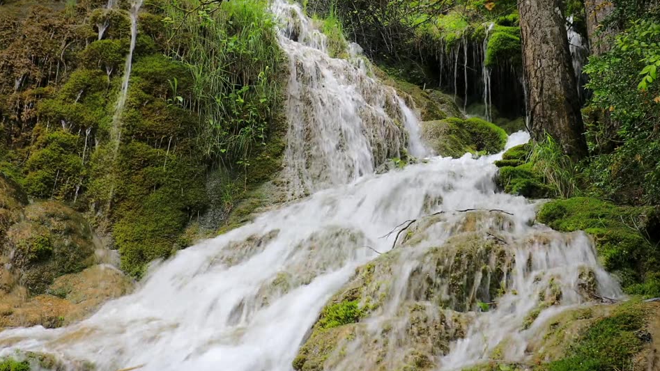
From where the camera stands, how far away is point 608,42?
194 inches

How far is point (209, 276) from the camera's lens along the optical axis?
4.98 m

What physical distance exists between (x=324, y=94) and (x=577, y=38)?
5944mm

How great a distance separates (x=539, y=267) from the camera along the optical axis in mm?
3480

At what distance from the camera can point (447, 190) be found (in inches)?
225

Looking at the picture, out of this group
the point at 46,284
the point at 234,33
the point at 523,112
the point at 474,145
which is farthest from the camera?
the point at 523,112

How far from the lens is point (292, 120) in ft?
23.2

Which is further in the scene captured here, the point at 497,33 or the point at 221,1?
the point at 497,33

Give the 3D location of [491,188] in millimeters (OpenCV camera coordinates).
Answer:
(1917, 42, 5720)

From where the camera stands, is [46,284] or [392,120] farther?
[392,120]

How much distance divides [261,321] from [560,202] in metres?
2.98

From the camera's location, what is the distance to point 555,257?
354 centimetres

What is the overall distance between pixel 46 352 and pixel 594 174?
4873 millimetres

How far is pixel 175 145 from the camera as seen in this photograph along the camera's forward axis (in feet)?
20.3

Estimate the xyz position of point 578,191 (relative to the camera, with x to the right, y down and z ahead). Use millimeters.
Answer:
(2636, 67, 5123)

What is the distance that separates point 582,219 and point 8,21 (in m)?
7.25

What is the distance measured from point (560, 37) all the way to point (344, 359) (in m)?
4.59

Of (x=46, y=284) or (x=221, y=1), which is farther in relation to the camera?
(x=46, y=284)

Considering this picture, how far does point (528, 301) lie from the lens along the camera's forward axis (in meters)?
3.20

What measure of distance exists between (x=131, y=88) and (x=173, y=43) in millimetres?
937

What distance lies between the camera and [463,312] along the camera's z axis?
3308mm

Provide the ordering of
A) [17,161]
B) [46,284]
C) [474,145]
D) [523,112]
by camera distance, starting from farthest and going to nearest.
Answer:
[523,112] → [474,145] → [17,161] → [46,284]

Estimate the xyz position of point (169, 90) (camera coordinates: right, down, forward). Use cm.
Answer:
(-212, -125, 640)
